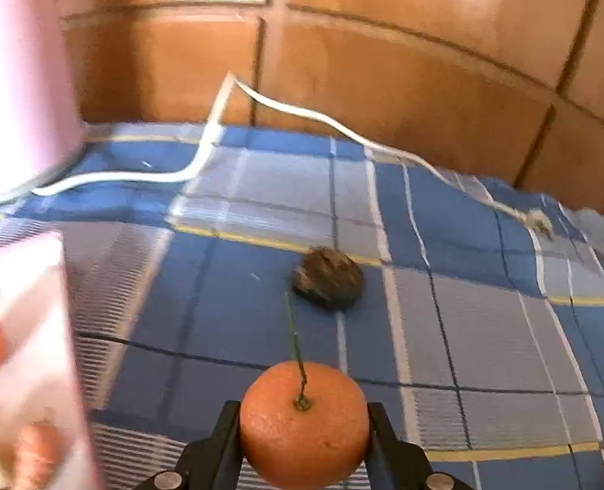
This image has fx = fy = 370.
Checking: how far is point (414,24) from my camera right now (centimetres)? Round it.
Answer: The depth is 37cm.
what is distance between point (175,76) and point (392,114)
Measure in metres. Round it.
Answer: It comes to 0.28m.
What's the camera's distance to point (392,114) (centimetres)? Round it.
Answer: Close to 44cm.
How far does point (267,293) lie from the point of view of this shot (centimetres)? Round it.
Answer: 24cm, roughly.
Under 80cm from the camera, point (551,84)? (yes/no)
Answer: Yes
